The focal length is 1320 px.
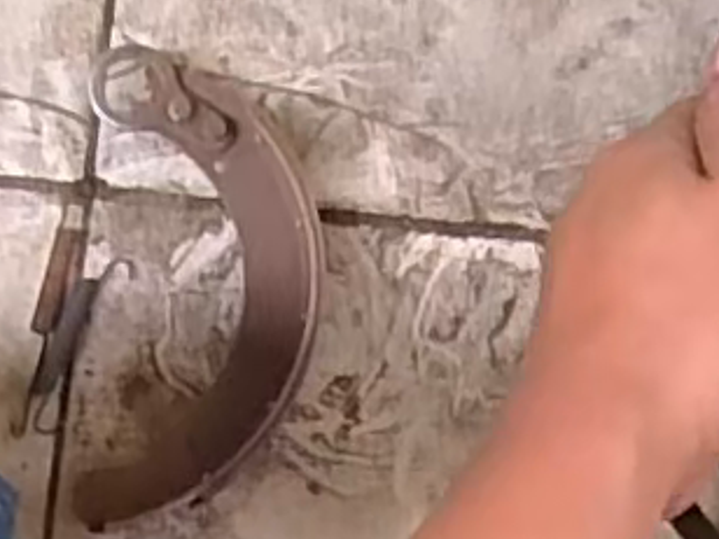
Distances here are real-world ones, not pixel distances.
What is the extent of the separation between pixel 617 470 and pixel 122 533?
0.388 metres

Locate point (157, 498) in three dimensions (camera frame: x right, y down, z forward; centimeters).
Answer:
(-9.3, 10.6, 60.5)

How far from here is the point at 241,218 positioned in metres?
0.635

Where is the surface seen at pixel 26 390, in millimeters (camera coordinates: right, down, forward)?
(-162, 59, 629)

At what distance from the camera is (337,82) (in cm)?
67.7

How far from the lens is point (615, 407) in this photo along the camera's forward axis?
11.30 inches

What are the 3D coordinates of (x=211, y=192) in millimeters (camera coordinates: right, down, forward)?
(-74, -39, 660)

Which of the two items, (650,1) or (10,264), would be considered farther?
(650,1)

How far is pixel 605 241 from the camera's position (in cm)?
31.9

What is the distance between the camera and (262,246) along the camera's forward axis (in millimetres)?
631

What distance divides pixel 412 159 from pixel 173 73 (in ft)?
0.419

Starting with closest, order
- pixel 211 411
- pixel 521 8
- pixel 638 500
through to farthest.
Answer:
pixel 638 500 → pixel 211 411 → pixel 521 8

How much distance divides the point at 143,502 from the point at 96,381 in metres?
0.068

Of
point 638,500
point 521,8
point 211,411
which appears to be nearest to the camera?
point 638,500

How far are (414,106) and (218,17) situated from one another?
0.361 ft

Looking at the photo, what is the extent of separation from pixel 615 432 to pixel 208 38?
43.7cm

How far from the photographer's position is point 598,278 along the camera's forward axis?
12.32 inches

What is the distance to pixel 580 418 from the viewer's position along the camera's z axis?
0.284 m

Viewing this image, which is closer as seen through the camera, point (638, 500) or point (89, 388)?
point (638, 500)

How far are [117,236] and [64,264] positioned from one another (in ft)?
0.100

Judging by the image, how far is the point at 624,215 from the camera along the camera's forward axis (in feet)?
1.053

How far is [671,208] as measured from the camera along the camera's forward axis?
31.5 centimetres

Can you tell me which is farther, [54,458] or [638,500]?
[54,458]
